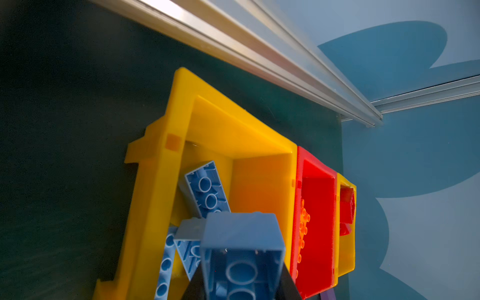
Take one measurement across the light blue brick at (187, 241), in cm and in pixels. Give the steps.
Actual span ≈ 3.8 cm
Edge pixels: (184, 267), (191, 218)
Span in the image = sqrt((191 - 184)^2 + (267 - 218)^2) = 49 px
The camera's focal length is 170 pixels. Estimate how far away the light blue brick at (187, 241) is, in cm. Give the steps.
Distance = focal length * actual span / span in the image = 170 * 3.8 / 49 = 13.2 cm
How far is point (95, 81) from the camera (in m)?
0.12
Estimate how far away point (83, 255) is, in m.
0.11
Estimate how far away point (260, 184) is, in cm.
16.7
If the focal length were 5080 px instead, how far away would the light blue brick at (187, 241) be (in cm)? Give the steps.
Distance = focal length * actual span / span in the image = 5080 * 3.8 / 49 = 394.0 cm
